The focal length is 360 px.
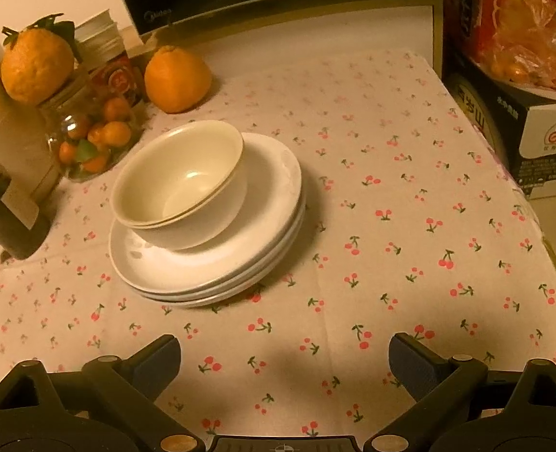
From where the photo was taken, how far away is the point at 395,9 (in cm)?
46.9

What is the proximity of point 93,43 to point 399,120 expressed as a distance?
42.1 centimetres

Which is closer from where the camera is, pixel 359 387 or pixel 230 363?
pixel 359 387

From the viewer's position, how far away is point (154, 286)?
0.866 ft

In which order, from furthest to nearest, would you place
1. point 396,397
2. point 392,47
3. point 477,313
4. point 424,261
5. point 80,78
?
point 392,47 > point 80,78 > point 424,261 > point 477,313 > point 396,397

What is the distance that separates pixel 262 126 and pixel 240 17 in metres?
0.217

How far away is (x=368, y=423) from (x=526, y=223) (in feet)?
0.690

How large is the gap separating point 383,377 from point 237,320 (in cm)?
11.4

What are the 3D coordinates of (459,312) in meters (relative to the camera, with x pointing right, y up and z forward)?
(0.128, -0.059, 0.227)

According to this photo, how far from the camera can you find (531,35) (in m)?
0.458

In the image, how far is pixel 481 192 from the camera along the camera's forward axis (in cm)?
28.6

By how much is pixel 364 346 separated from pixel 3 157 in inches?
18.27

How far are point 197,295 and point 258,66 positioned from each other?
420mm

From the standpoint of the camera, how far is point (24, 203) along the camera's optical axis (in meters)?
0.358

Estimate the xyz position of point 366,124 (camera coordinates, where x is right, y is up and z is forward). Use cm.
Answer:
(9.7, 11.3, 38.4)

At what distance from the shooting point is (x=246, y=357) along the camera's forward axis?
0.795 ft

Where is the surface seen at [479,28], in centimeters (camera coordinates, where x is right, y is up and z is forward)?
(38.7, 39.6, 54.9)

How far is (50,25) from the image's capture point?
331mm

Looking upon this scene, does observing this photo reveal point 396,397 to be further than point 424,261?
No

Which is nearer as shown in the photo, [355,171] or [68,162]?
[355,171]

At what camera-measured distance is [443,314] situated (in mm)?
229

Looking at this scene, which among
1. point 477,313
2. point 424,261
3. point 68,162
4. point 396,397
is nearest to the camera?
point 396,397

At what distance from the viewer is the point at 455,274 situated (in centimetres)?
24.6
